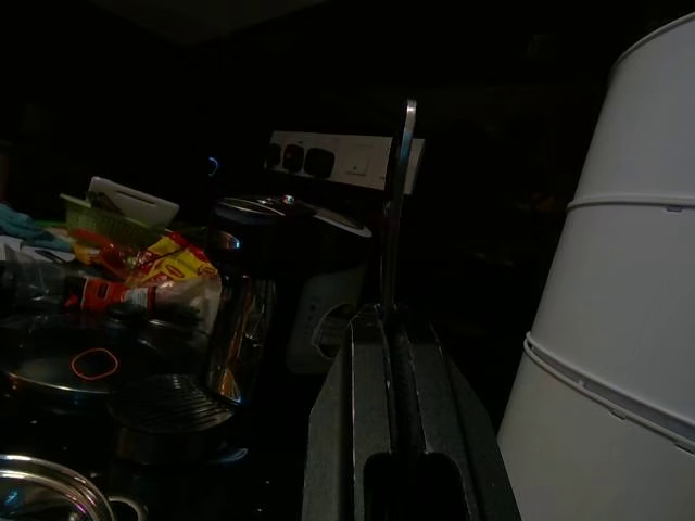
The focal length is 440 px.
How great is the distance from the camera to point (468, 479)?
6.4 cm

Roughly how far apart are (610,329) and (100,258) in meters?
0.765

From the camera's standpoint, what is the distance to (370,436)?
0.222ft

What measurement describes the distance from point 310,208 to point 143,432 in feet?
0.845

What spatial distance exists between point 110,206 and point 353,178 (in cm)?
55.4

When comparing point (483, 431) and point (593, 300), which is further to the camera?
point (593, 300)

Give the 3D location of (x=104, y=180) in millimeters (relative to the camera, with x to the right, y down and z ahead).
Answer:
(-507, -153, 920)

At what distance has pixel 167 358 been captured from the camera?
0.561 metres

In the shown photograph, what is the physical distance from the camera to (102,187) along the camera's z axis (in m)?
0.916

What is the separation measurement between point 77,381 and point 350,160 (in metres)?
0.492

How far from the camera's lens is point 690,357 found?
199mm

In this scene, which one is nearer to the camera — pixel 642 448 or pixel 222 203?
pixel 642 448

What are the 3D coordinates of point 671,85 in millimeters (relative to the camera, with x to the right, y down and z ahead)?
(181, -94, 244)

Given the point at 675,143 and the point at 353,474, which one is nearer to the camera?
the point at 353,474

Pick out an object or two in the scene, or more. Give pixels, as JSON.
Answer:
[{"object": "utensil", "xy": [399, 206]}]

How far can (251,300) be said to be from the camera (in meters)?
0.431

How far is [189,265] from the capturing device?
2.373 ft

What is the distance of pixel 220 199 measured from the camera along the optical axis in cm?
41.5
